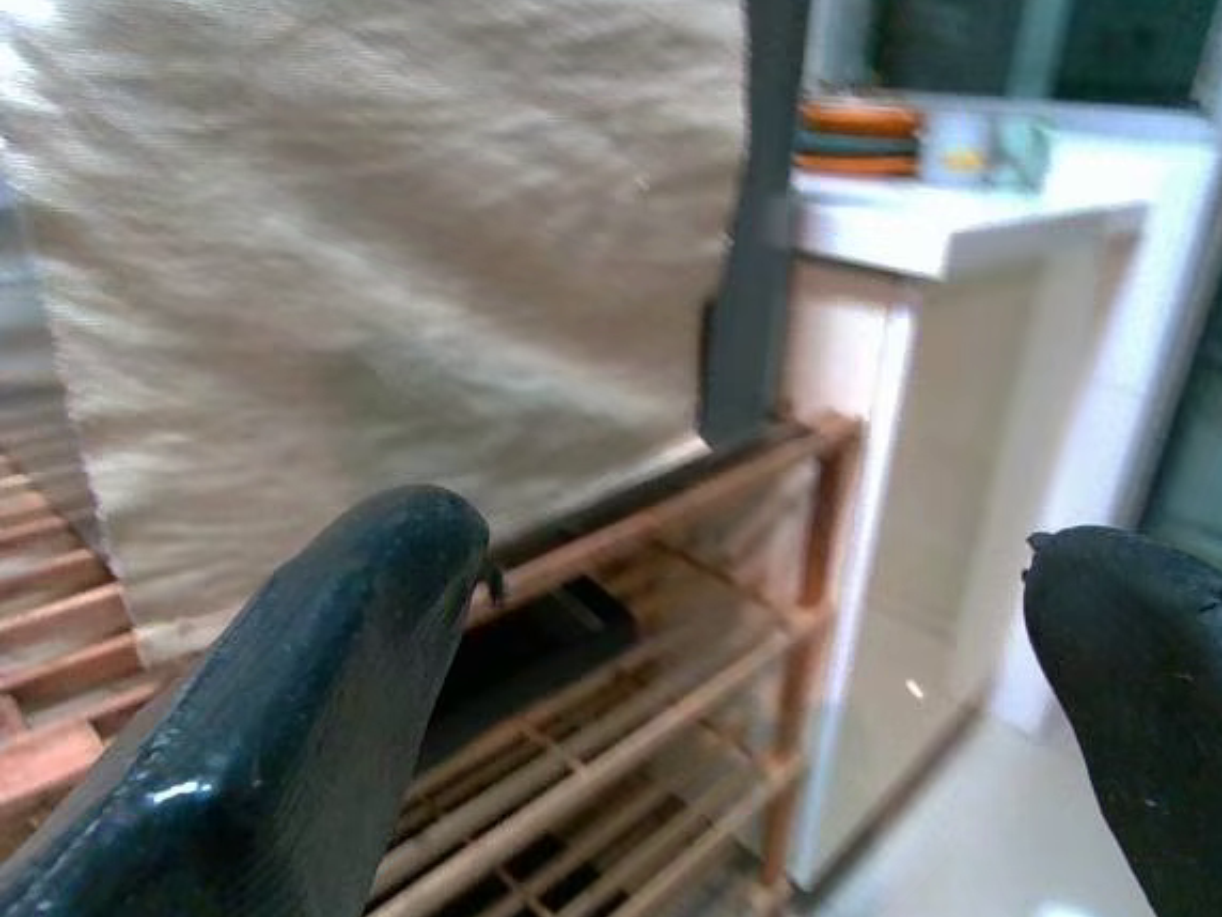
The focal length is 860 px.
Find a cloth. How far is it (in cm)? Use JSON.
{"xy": [387, 240], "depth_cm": 35.3}
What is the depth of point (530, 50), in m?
0.37
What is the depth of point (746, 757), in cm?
85.1
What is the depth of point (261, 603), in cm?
6.9
